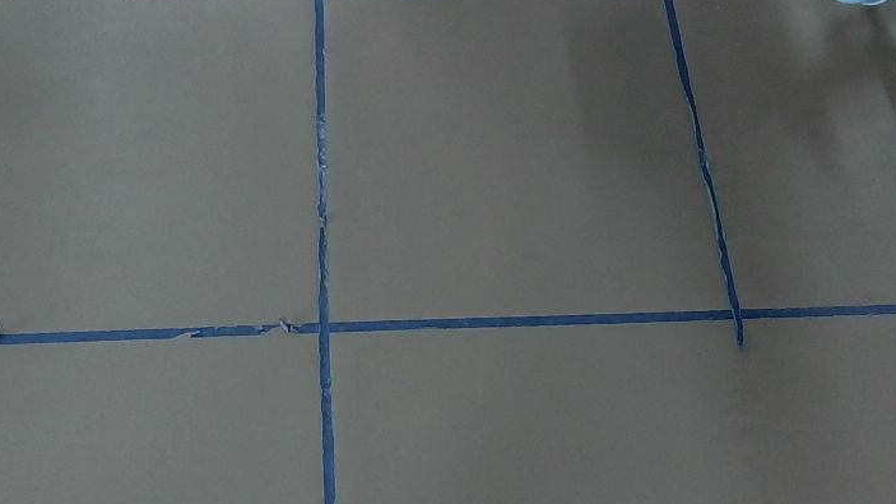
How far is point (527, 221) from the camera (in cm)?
88.8
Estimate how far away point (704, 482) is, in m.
0.788
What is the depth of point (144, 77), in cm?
93.6
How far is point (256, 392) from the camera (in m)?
0.810
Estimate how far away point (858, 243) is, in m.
0.894
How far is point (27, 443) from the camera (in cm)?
78.1
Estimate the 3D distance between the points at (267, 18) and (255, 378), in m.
0.403
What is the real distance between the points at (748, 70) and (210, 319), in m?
0.641
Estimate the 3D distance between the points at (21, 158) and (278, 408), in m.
0.368
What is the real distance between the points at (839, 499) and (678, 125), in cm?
39.6
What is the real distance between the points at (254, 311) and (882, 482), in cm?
59.6
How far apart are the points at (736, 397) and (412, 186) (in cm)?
36.9
